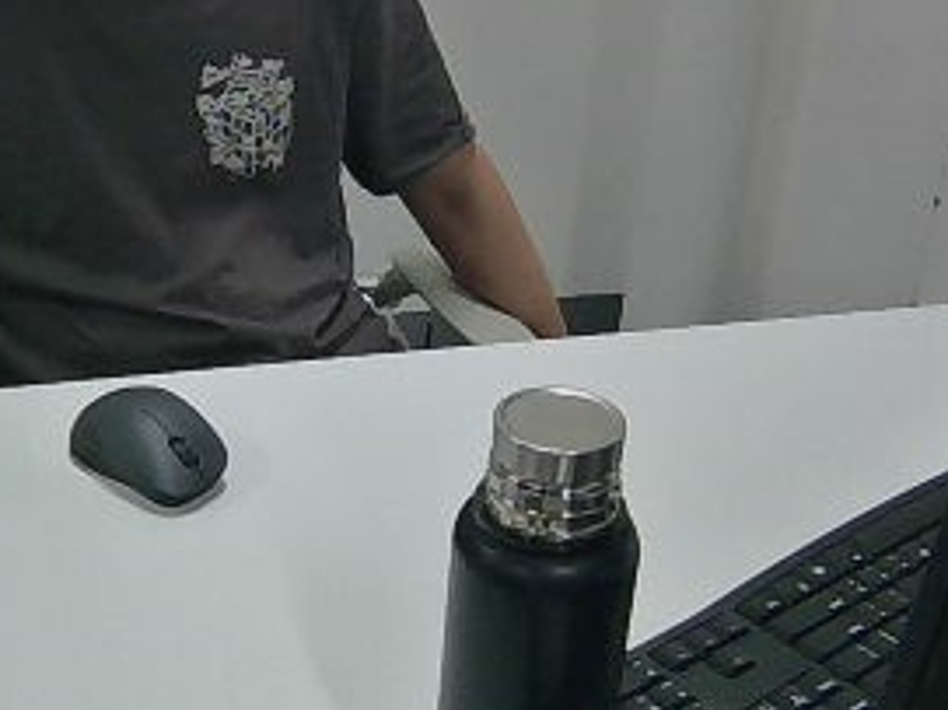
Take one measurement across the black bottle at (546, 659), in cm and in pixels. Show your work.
Physical span: about 6.6 cm
Opposite edges: (446, 651), (620, 666)
Apparent span = sqrt((620 - 446)^2 + (666 - 651)^2) = 175 px
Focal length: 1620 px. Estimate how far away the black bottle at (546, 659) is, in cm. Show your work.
Depth = focal length * physical span / apparent span = 1620 * 6.6 / 175 = 61.1 cm
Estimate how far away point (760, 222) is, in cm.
219.7
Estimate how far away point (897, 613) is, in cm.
82.6
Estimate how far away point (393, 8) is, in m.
1.308
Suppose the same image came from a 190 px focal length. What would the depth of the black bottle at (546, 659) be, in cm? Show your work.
Depth = focal length * physical span / apparent span = 190 * 6.6 / 175 = 7.2 cm
